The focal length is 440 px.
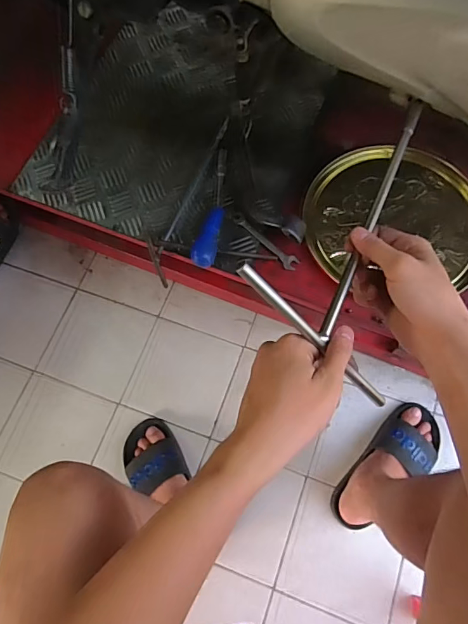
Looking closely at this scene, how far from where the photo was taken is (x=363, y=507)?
0.70 meters

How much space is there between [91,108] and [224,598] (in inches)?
34.49

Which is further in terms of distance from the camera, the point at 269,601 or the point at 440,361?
the point at 269,601

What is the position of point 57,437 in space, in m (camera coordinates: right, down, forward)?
(-0.350, 0.250, 0.864)

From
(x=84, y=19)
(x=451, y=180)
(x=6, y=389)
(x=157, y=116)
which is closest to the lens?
(x=84, y=19)

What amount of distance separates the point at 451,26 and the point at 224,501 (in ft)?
1.37

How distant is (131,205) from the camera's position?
2.191ft

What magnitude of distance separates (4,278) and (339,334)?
2.932ft

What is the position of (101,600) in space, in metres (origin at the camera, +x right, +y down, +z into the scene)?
(-0.081, 0.176, 0.266)

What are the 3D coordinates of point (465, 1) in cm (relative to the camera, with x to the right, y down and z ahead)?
(18.7, -25.1, 35.2)

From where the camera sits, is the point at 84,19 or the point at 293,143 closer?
the point at 84,19

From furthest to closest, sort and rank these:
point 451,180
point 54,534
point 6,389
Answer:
1. point 6,389
2. point 451,180
3. point 54,534

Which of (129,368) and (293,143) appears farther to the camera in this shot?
(129,368)

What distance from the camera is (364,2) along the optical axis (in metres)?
0.37

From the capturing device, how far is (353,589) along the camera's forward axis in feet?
2.44

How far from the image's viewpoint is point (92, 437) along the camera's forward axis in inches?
33.77

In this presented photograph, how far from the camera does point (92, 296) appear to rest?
3.199 feet

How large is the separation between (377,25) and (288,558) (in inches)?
31.59

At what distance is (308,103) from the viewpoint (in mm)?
726

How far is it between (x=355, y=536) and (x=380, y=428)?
0.642 feet

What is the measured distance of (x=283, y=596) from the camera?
0.76 meters

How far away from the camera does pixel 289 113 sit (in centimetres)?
72.8

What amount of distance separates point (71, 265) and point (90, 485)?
73.4 cm
